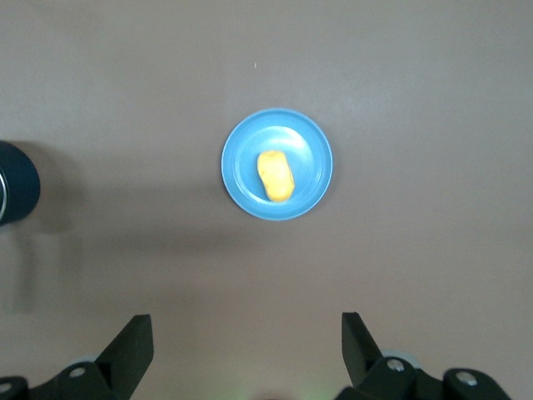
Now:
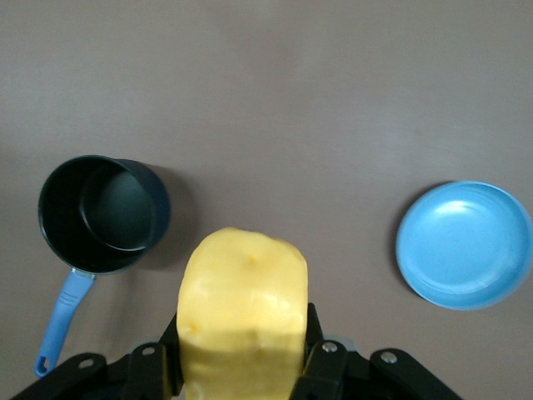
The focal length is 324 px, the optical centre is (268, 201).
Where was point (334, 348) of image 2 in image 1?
on the gripper
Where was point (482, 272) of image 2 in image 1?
[300, 186]
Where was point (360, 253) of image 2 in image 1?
[198, 188]
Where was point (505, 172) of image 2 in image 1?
[301, 97]
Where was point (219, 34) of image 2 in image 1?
[35, 16]
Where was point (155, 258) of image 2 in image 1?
[32, 222]
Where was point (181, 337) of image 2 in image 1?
on the gripper
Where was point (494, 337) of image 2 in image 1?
[323, 239]
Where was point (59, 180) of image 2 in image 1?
out of view
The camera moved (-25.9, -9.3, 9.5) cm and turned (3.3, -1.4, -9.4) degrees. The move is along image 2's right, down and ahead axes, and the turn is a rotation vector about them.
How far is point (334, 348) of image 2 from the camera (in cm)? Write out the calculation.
Match in image 1: it moves with the camera, so can't triangulate
Estimated depth: about 11.3 cm
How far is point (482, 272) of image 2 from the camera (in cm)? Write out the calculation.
Match in image 1: (300, 186)
Lens distortion: small
Corrected for the turn = (300, 186) rotated by (-3.3, 1.4, 9.4) degrees = (308, 211)
Shift in x = 308 - 482 = -174 px
Pixels from centre = 308 - 268 = 40 px
Depth = (focal length * move right - pixels from centre * move ahead) / shift = (324 * (-25.9) - 40 * 9.5) / (-174) = (-8391.6 - 380) / (-174) = -8771.6 / (-174) = 50.4 cm
